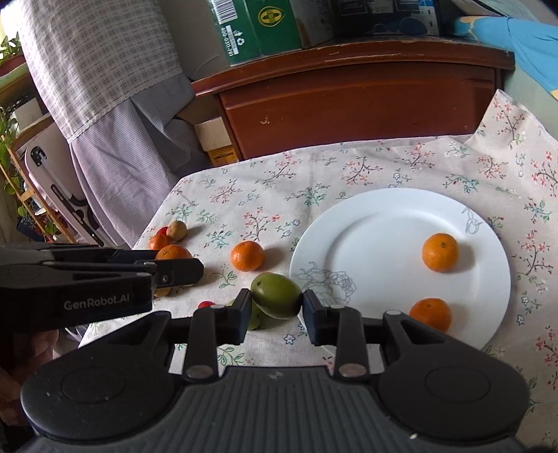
<question>Checking: how far is the green fruit at 275,296 from my camera right now (inches)?</question>
<answer>About 5.4 inches.</answer>
<question>Compute the depth of the white plate at 366,223 in camera coordinates. Report lengths in inches.</question>
<answer>About 10.2 inches.</answer>
<question>Tell me how far it is between the point at 248,115 and the white plate at 366,223. Report lengths in inches.</question>
<answer>About 9.9 inches.</answer>
<question>What distance separates the point at 248,115 from the camera (inches)?</question>
<answer>About 14.8 inches.</answer>
<question>depth from camera for the point at 402,280
Report lengths in inches.</question>
<answer>About 7.9 inches.</answer>
<question>Can you tell if the point at 267,323 is more than 11 inches away from the camera? Write 1 for yes and 0 for no.</question>
<answer>0</answer>
